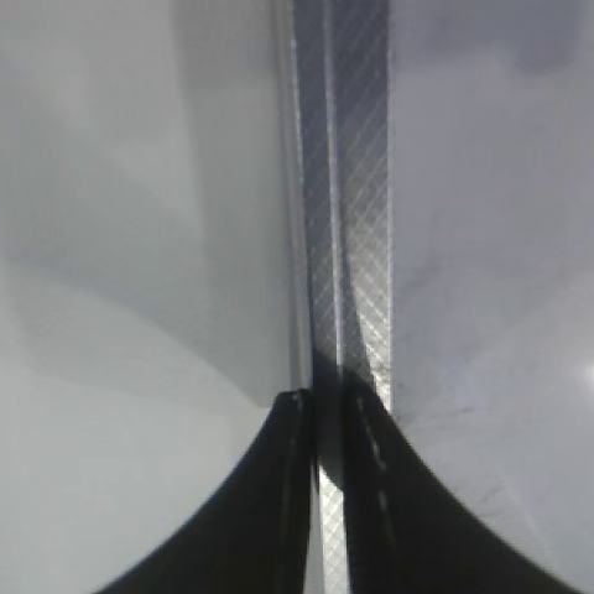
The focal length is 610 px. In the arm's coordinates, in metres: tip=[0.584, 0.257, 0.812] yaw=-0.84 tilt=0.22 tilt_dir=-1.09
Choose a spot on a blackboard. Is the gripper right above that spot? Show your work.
Blackboard: pixel (527, 248)
Going straight down, the gripper lands at: (319, 411)
Gap right in the image ~ 0.040 m
Gap up in the image ~ 0.035 m
Image right, in the arm's axes = (cos(yaw), sin(yaw)) = (cos(-0.84), sin(-0.84)) = (0.667, -0.745)
Image up, in the arm's axes = (-sin(yaw), cos(yaw)) = (0.745, 0.667)
Move = gap right * image right + gap up * image up = 0.040 * (0.667, -0.745) + 0.035 * (0.745, 0.667) = (0.053, -0.006) m
Goal = tip + move = (0.584, 0.257) + (0.053, -0.006) = (0.637, 0.251) m
Distance to move = sqrt(0.053**2 + (-0.006)**2) = 0.053 m
Lined up (within 0.02 m)? 0.053 >= 0.02, so no
